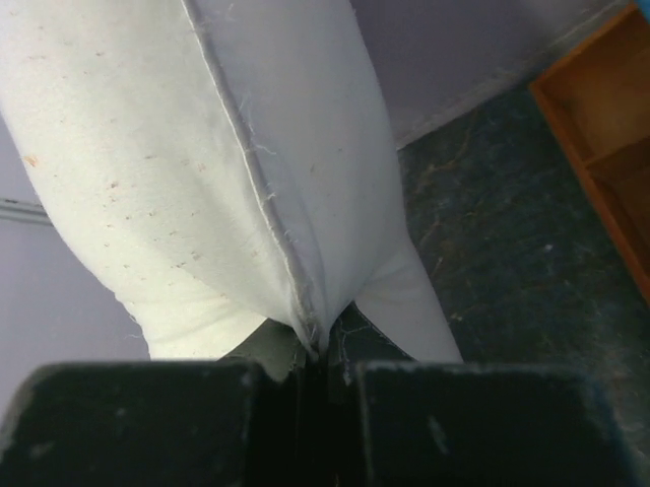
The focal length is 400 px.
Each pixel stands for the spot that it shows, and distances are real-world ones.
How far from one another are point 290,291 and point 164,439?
2.49 inches

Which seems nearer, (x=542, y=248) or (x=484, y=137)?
(x=542, y=248)

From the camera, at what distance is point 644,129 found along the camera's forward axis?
0.863 feet

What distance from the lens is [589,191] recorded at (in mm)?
264

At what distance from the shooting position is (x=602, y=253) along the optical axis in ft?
0.961

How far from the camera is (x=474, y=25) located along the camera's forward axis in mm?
324

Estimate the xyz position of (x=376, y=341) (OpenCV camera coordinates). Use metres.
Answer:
(0.011, 0.021, 0.087)

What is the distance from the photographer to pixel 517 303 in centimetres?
34.0

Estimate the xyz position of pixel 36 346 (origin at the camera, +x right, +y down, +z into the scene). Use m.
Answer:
(-0.554, 0.195, 0.752)

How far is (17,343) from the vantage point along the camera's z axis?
0.737m

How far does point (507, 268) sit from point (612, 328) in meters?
0.092

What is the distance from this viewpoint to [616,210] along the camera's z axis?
0.265 m

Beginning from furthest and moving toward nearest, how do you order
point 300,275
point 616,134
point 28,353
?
point 28,353
point 616,134
point 300,275

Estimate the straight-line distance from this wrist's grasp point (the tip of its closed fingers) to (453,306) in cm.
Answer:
27.9

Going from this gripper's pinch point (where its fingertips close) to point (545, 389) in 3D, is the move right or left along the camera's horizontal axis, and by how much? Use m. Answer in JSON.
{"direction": "right", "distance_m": 0.020}

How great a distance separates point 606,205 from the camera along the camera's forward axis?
0.257 metres

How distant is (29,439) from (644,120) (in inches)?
13.74

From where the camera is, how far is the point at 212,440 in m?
0.031

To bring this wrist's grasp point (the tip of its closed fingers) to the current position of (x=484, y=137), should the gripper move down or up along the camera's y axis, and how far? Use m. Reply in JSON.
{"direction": "up", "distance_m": 0.124}

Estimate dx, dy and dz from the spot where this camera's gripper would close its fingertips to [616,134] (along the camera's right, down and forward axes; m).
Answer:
(0.205, -0.094, 0.124)

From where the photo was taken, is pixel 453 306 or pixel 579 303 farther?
pixel 453 306

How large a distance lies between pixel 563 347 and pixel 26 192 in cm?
84.2

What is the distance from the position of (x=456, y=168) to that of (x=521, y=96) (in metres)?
0.088

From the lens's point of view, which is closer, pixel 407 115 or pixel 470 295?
pixel 470 295

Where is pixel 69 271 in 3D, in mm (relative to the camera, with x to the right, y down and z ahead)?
(-526, 55, 809)

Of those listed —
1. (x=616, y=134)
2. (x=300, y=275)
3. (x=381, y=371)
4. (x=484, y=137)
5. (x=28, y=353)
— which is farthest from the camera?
(x=28, y=353)

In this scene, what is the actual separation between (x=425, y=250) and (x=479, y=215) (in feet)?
0.238
